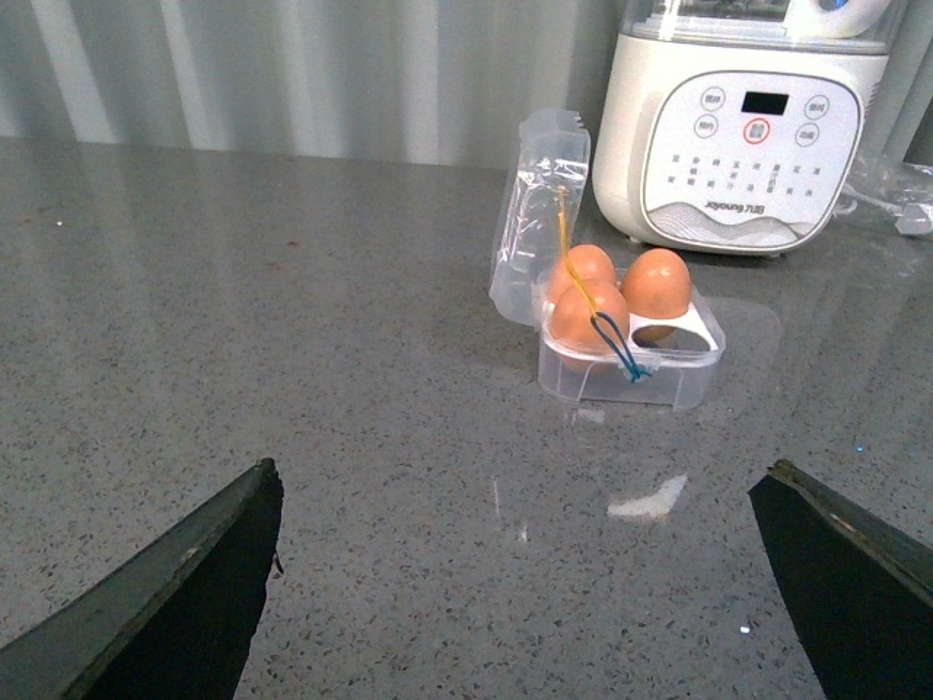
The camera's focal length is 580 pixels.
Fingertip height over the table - 12.0 cm
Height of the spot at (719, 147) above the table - 10.0 cm
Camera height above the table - 19.2 cm
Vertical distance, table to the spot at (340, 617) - 0.0 cm
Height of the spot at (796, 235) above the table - 3.7 cm
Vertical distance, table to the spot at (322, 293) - 0.0 cm
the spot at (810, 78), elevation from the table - 15.1 cm
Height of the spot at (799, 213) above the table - 5.5 cm
